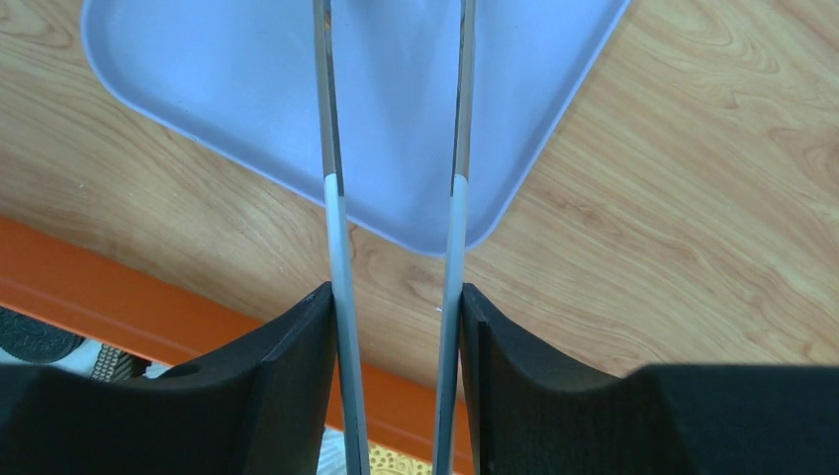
lateral correction for the wooden organiser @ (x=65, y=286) = Left 16cm
the wooden organiser ahead of fingertips along the tool axis = 3cm
